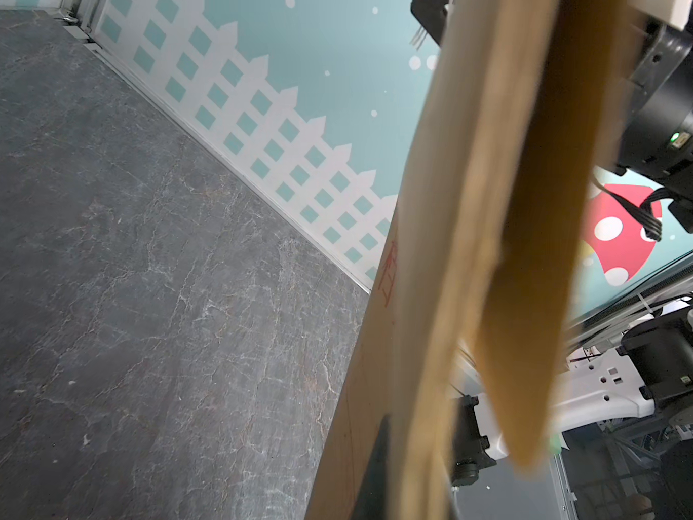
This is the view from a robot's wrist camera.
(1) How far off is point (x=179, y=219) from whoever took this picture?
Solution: The depth of point (x=179, y=219) is 20 inches.
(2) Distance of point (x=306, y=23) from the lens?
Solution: In camera coordinates, point (x=306, y=23) has a depth of 21 inches.
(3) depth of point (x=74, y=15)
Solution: The camera is separated from point (x=74, y=15) by 23 inches.
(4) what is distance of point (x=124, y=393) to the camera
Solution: In camera coordinates, point (x=124, y=393) has a depth of 14 inches.
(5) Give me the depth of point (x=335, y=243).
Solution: Seen from the camera, point (x=335, y=243) lies at a depth of 29 inches.
